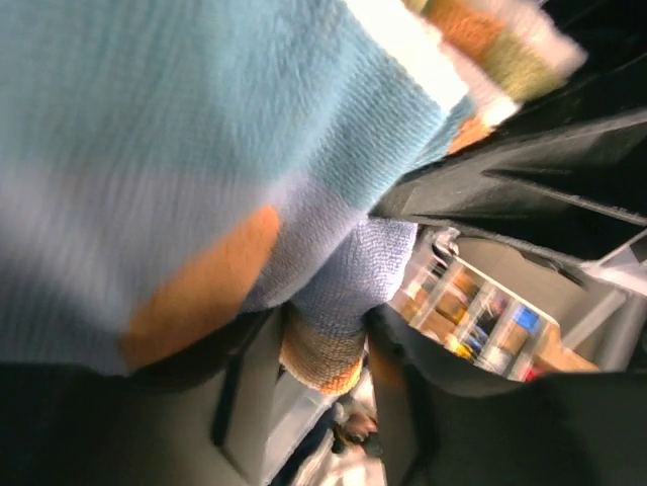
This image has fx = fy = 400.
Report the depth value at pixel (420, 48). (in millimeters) 80
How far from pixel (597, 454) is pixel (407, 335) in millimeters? 67
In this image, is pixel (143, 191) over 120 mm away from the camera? no
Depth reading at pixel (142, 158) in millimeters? 68
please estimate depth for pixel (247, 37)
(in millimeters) 65
